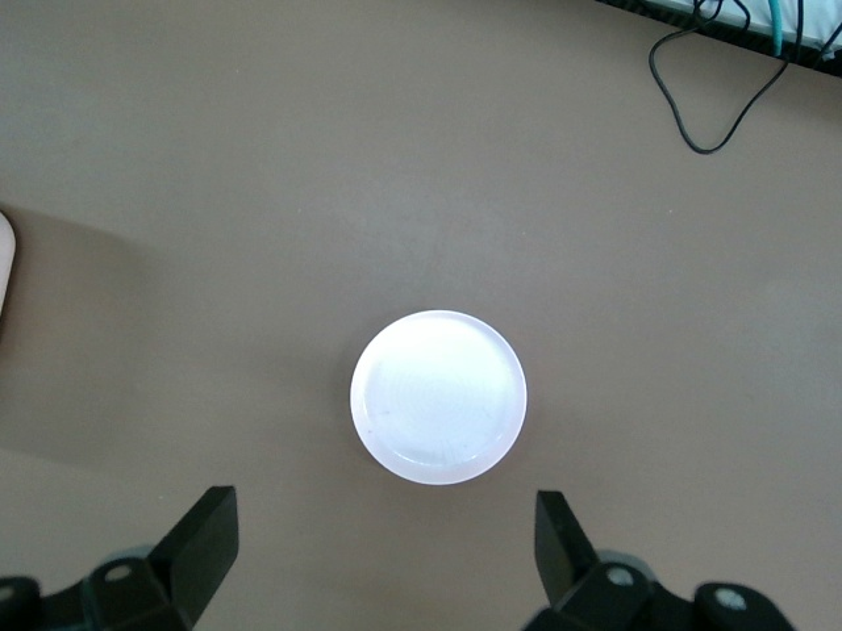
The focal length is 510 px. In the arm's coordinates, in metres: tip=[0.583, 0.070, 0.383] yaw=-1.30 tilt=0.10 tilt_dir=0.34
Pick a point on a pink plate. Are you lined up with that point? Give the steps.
Pink plate: at (440, 396)
Spot straight below the gripper: (413, 367)
Gap right in the image: about 0.028 m
Gap up in the image: about -0.032 m
Image right, in the arm's axes = (cos(yaw), sin(yaw)) = (cos(-1.30), sin(-1.30)) = (0.267, -0.964)
Image up, in the arm's axes = (-sin(yaw), cos(yaw)) = (0.964, 0.267)
Move = gap right * image right + gap up * image up = 0.028 * (0.267, -0.964) + (-0.032) * (0.964, 0.267) = (-0.023, -0.036) m
Goal = tip + move = (0.583, 0.070) + (-0.023, -0.036) = (0.560, 0.034) m
Length of the move = sqrt((-0.023)^2 + (-0.036)^2) = 0.043 m
Lined up (within 0.02 m)? 0.043 >= 0.02, so no
